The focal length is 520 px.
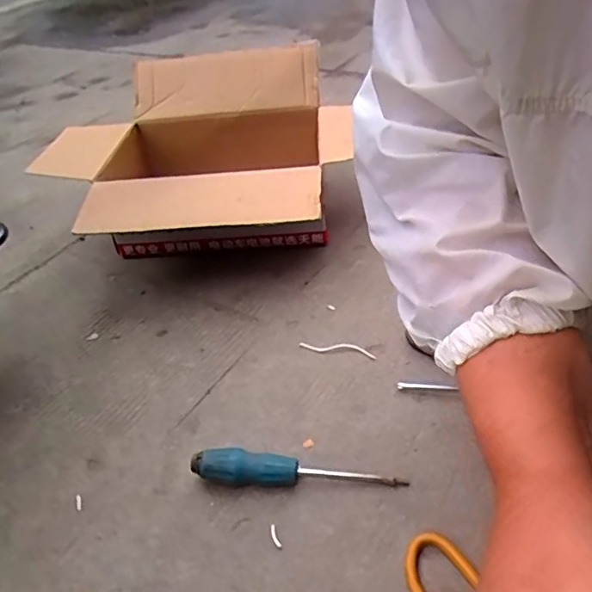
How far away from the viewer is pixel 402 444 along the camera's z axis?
497mm

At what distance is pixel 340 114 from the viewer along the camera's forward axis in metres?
0.738

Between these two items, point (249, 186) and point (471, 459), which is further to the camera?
point (249, 186)

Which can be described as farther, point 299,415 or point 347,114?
point 347,114

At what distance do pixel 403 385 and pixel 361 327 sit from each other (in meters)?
0.102

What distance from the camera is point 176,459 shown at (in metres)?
0.510

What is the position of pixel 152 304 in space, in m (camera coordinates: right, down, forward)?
(-0.190, 0.011, 0.691)

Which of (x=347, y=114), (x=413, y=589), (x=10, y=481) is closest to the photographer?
(x=413, y=589)

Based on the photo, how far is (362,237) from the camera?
0.757 m

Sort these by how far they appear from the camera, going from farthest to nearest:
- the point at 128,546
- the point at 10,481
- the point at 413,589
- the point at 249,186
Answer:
the point at 249,186 → the point at 10,481 → the point at 128,546 → the point at 413,589

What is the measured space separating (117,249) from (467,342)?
24.27 inches

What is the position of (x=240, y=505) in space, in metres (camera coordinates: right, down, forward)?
(-0.050, 0.187, 0.465)

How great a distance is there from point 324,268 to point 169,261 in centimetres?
22.8

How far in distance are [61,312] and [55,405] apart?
16.0 centimetres

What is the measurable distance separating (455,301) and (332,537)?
0.270 m

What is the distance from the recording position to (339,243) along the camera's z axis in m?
0.756

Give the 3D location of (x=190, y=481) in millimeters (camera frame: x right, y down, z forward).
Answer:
(-99, 174, 487)

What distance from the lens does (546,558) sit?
0.639 feet

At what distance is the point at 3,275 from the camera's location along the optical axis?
0.746 meters

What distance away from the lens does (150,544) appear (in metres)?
0.449

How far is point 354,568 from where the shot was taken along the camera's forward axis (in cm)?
41.7

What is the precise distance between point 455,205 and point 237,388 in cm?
35.8

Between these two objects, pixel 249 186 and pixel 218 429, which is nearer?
pixel 218 429
